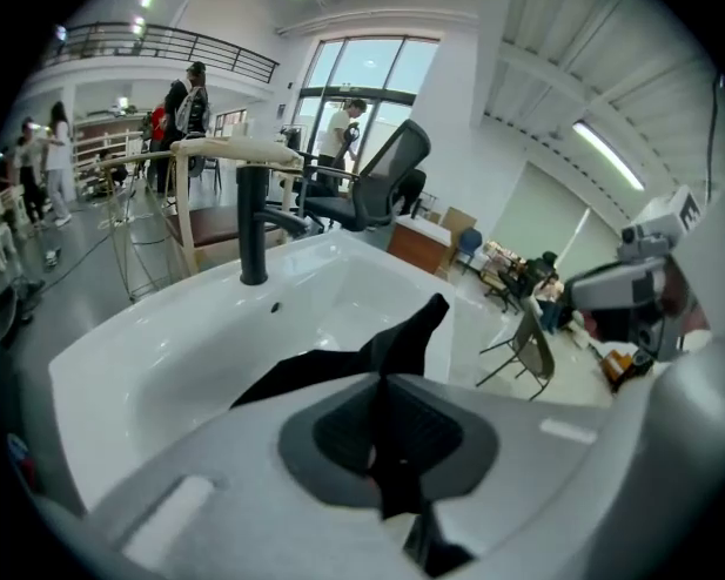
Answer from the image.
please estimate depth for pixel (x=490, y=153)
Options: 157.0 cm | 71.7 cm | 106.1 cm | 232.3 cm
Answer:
232.3 cm
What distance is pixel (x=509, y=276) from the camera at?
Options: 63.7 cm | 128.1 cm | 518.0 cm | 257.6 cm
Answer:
257.6 cm
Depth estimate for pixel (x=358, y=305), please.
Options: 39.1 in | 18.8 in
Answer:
18.8 in
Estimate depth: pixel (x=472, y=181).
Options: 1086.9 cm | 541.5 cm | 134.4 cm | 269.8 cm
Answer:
269.8 cm
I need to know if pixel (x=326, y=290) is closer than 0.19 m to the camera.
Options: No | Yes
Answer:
No
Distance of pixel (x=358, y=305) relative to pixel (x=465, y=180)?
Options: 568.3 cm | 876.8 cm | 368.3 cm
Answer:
368.3 cm
